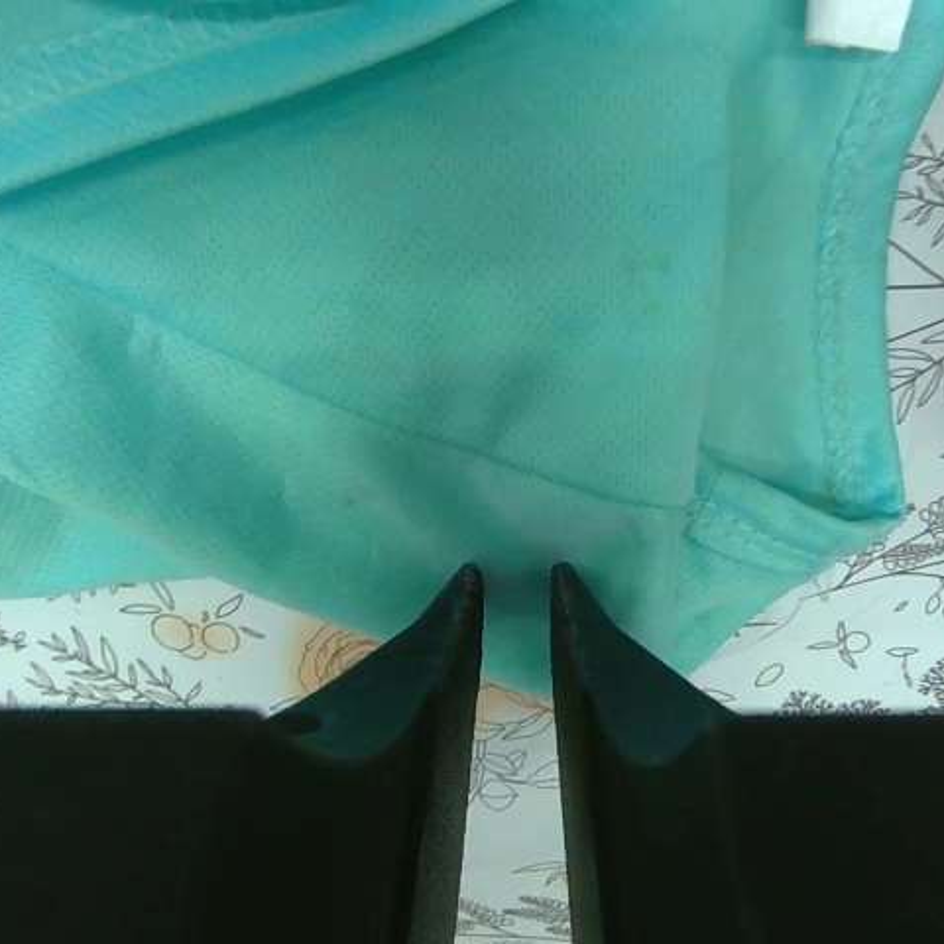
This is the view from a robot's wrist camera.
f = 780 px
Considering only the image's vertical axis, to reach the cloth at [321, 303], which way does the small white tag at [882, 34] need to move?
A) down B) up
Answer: A
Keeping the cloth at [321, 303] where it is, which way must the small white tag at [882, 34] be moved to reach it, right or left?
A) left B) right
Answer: A
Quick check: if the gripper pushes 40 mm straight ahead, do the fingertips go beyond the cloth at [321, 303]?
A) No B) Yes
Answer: B
